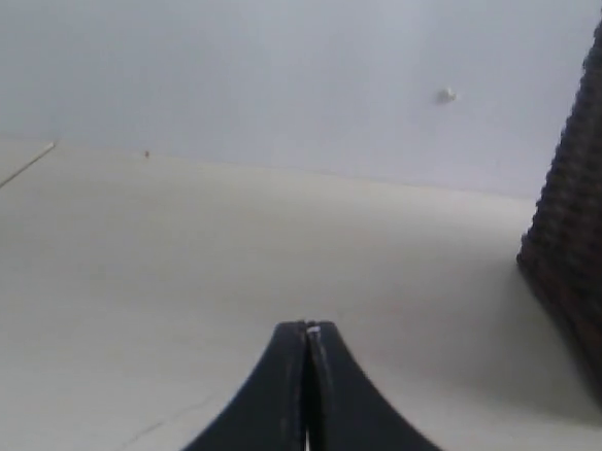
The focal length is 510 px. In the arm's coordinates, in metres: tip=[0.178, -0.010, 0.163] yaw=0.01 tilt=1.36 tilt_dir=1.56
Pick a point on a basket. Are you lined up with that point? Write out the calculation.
Basket: at (592, 206)
Going straight down, the gripper lands: below the image
Error right in the image ≈ 0.249 m
Error up in the image ≈ 0.279 m
Image right, in the arm's axes = (cos(yaw), sin(yaw)) = (cos(0.01), sin(0.01)) = (1.000, 0.010)
Image up, in the arm's axes = (-sin(yaw), cos(yaw)) = (-0.010, 1.000)
Move = error right × image right + error up × image up = 0.249 × (1.000, 0.010) + 0.279 × (-0.010, 1.000) = (0.246, 0.281) m
Goal = tip + move = (0.178, -0.010) + (0.246, 0.281) = (0.424, 0.271) m
Length of the move = √(0.246² + 0.281²) = 0.373 m
Lined up (within 0.02 m)? 0.373 ≥ 0.02, so no
